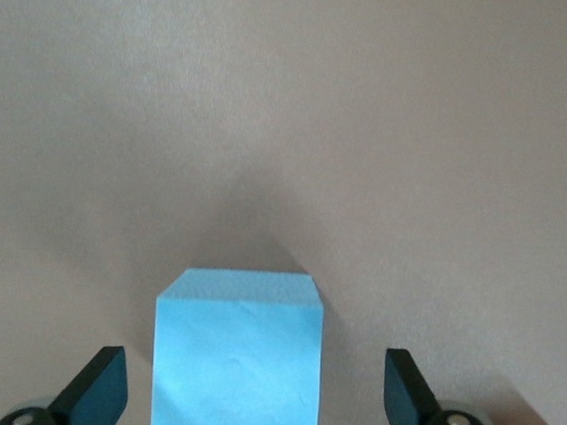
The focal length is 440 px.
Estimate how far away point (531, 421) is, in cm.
22.0
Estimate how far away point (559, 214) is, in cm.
21.5
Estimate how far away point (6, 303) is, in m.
0.211
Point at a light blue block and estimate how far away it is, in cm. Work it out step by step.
Location: (238, 342)
Opposite edges: (153, 366), (319, 373)
Size in the image = sqrt((319 - 153)**2 + (373 - 366)**2) = 166 px
Real size ~ 5.8 cm
Distance from the camera = focal length * real size / size in the image = 440 * 5.8 / 166 = 15.4 cm
